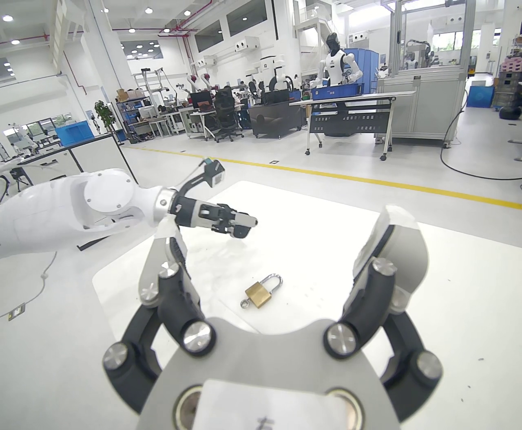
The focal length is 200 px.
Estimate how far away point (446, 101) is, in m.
2.195
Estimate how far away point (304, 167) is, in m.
2.734
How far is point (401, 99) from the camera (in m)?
2.493
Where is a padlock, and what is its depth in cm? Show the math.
Pixel: (258, 295)
Edges: (241, 307), (281, 277)
Span in the image = √((281 − 241)² + (307 − 277)²) = 50 px
Real span ≈ 10.0 cm
Depth = focal length × real span / span in the image = 200 × 10.0 / 50 = 40.0 cm
